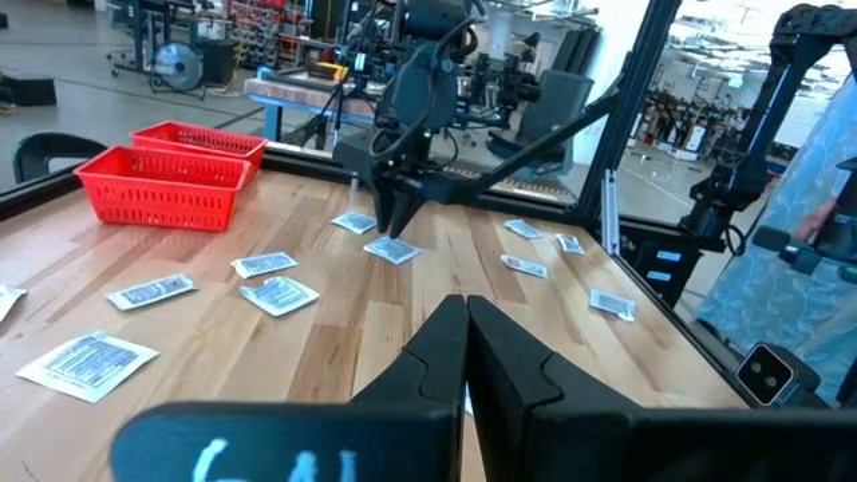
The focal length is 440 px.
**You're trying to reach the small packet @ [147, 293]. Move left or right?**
left

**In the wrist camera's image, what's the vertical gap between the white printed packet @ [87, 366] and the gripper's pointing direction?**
down: 4.8 inches

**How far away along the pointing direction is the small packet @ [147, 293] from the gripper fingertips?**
roughly 9.4 inches

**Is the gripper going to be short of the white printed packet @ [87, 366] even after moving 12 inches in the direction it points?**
no

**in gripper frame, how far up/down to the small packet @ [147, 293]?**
down: 4.4 inches

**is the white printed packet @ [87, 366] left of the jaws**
yes

